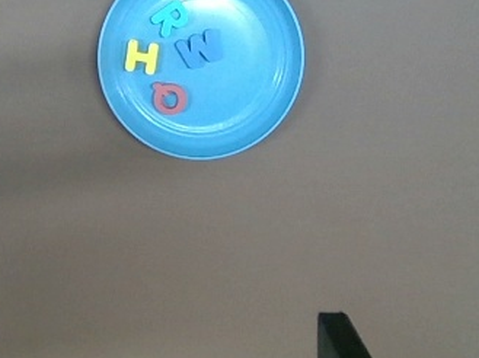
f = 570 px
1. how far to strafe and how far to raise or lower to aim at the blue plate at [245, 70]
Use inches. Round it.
3 inches to the right and 2 inches up should do it.
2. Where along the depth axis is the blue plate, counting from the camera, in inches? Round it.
About 22 inches from the camera.
